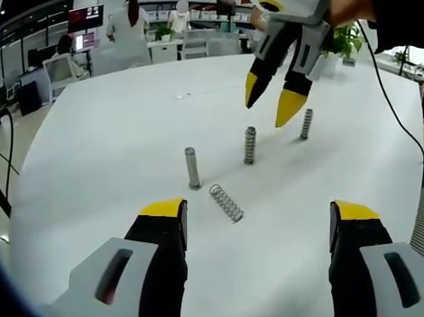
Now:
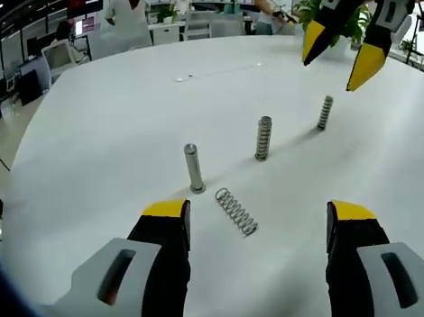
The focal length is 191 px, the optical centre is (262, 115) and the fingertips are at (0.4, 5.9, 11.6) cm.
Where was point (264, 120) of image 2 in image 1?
[250, 129]
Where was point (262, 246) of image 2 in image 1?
[256, 240]
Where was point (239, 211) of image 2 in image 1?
[229, 203]
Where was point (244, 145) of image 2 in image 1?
[234, 152]
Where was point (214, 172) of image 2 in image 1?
[209, 174]
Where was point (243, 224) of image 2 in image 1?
[232, 213]
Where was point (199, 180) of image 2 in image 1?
[197, 179]
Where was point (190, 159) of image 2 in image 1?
[189, 160]
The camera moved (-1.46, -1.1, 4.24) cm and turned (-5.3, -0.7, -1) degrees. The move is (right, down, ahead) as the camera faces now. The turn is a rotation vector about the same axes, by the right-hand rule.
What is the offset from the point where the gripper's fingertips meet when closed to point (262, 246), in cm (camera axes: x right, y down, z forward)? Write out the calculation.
Match in image 1: (256, 240)
Lens distortion: too large to triangulate
Depth by eye ≈ 13.9 cm
Right of the camera ≈ 0.1 cm
Down from the camera ≈ 11.5 cm
Offset = (right, down, depth) − fingertips = (0.1, 11.5, 13.9) − (0.4, 5.9, 11.6) = (-0.3, 5.6, 2.3) cm
Would the fingertips close on that exact spot? no
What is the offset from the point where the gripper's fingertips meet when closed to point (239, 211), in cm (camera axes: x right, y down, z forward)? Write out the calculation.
Match in image 1: (229, 203)
Lens distortion: large, but it has little effect on this depth
Without the rotation = (229, 203) rotated by (5.3, 0.7, 1) degrees = (231, 182)
Shift in y = 182 − 211 = -29 px
Pixels from centre = 182 − 115 = 67 px
Depth = (focal length × move down − pixels from centre × move ahead) ÷ shift = (191 × (-1.1) − 67 × 4.24) ÷ (-29) = (-210.1 − 284.08) ÷ (-29) = -494.18 ÷ (-29) = 17.0 cm
Right of the camera ≈ -2.2 cm
Down from the camera ≈ 9.4 cm
Offset = (right, down, depth) − fingertips = (-2.2, 9.4, 17.0) − (0.4, 5.9, 11.6) = (-2.6, 3.5, 5.4) cm
Would the fingertips close on that exact spot? no
